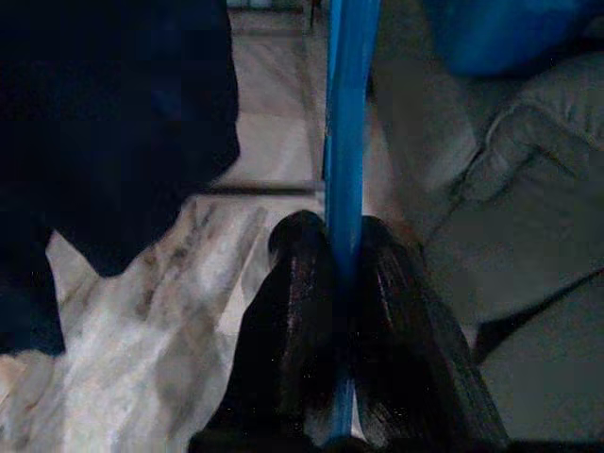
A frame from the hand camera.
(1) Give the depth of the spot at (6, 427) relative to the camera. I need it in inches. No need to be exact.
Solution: 26 in.
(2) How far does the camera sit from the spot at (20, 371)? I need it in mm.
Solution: About 710 mm.
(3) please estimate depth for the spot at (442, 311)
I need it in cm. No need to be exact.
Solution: 6 cm or so.
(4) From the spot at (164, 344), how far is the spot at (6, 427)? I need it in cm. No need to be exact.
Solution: About 29 cm.
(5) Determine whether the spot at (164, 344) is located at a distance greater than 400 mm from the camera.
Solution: Yes
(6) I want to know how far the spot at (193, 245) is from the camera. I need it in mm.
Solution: Approximately 843 mm.
